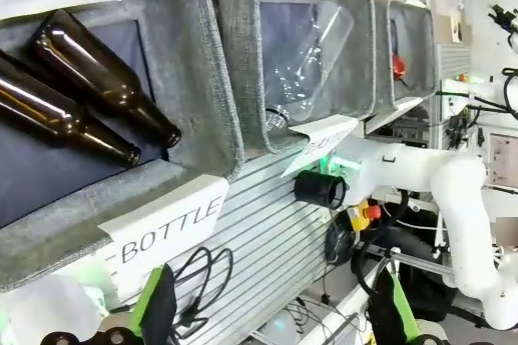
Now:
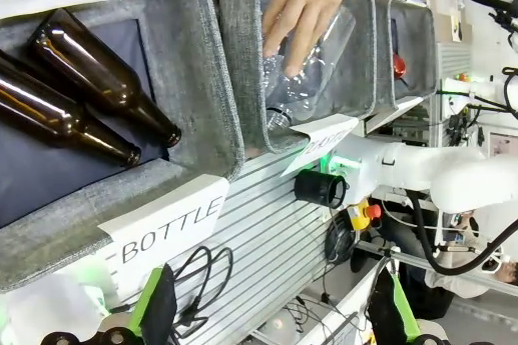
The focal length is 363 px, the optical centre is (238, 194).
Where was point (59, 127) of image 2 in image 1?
[59, 127]
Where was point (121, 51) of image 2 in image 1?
[121, 52]
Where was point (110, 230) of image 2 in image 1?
[110, 230]
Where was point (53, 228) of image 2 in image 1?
[53, 228]
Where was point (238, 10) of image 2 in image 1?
[238, 11]
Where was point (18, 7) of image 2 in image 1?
[18, 8]
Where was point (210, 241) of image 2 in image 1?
[210, 242]
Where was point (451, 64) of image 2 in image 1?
[451, 65]
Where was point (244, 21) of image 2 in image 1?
[244, 22]
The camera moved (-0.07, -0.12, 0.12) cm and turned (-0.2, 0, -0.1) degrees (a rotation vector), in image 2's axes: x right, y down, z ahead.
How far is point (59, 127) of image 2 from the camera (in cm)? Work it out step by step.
In image 1: (59, 127)
Lens distortion: too large to triangulate
Depth ≈ 30.3 cm
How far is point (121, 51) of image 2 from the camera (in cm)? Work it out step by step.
In image 1: (121, 52)
Lens distortion: too large to triangulate
Depth ≈ 36.7 cm
